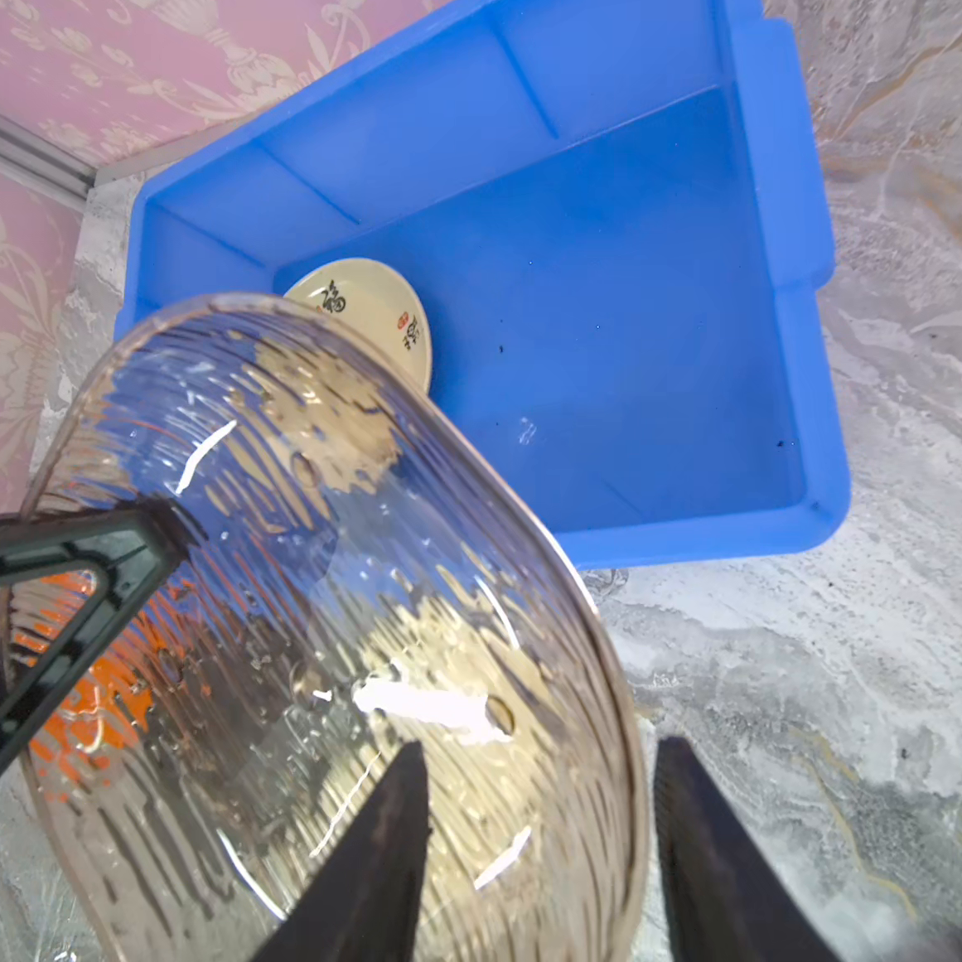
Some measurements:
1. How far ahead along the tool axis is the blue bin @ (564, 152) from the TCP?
Roughly 11.9in ahead of the tips.
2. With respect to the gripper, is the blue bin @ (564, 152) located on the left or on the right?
Hmm, right.
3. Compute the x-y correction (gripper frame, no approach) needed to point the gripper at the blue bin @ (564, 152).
It's 0.6in right and 3.5in up.
